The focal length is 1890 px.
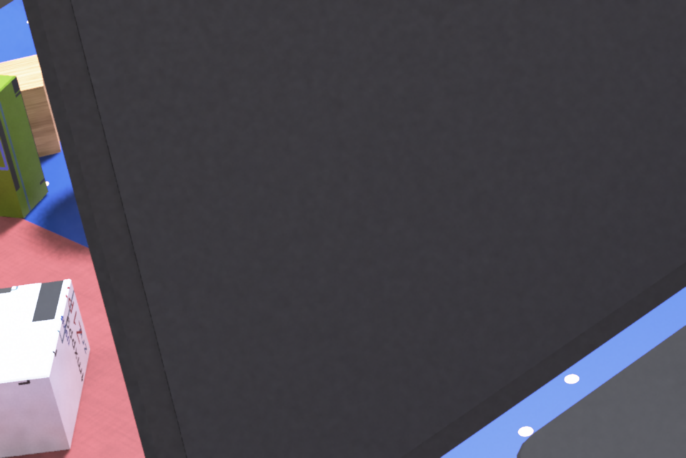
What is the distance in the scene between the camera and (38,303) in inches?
35.15

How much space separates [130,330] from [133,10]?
0.092m

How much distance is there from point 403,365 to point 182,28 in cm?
15.3

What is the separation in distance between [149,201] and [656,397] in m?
0.362

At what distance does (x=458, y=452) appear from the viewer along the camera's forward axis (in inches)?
32.23

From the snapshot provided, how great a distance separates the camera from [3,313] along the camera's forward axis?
89.0cm

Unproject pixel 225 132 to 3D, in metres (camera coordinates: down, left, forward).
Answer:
(-0.027, 0.033, 0.524)

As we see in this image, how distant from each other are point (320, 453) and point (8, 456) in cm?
31.2

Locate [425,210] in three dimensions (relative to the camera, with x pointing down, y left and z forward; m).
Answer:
(-0.006, -0.026, 0.587)

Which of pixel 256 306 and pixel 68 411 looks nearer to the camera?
pixel 256 306

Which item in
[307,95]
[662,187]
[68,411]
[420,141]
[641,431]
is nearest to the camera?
[307,95]

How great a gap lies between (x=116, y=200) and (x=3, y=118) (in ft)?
1.750

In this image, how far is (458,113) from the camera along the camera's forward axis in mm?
583

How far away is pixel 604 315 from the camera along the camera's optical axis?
665 mm

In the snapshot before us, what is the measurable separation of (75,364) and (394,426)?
318 mm

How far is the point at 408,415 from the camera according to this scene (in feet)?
2.011

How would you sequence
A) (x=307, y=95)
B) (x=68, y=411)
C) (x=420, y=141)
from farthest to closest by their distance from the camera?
(x=68, y=411)
(x=420, y=141)
(x=307, y=95)

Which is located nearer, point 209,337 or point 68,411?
point 209,337

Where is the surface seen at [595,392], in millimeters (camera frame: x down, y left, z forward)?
(71, -110, 823)

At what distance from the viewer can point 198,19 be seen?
505mm

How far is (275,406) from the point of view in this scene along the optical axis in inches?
22.49

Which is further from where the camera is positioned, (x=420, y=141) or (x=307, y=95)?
(x=420, y=141)

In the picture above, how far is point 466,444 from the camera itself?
2.698 ft
